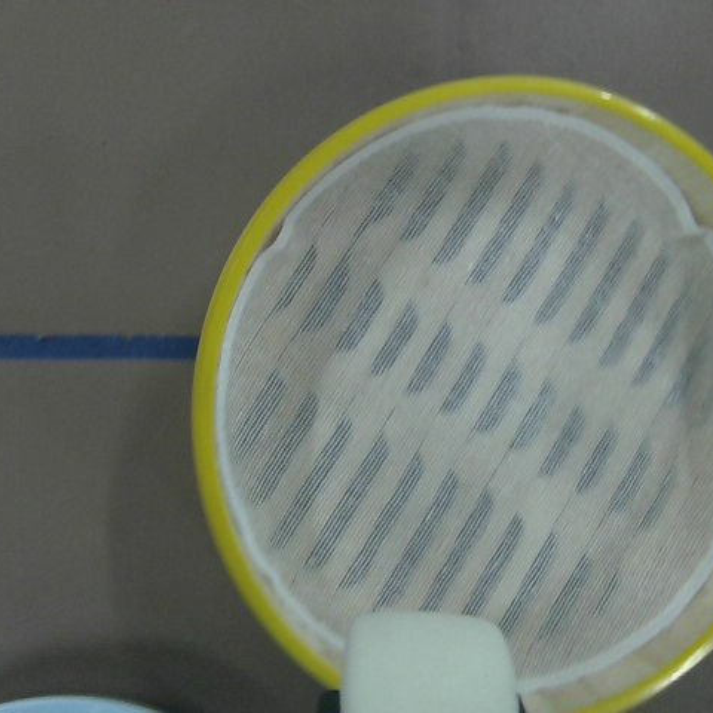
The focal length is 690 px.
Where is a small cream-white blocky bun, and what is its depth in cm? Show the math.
Position in the image: (412, 661)
Edges: (345, 662), (511, 662)
Span in the image = 511 - 345 = 166 px
Real span ~ 3.1 cm
Distance from the camera = focal length * real span / span in the image = 690 * 3.1 / 166 = 12.9 cm
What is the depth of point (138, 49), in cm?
28.3
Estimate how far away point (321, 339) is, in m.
0.263
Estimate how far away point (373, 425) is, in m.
0.266
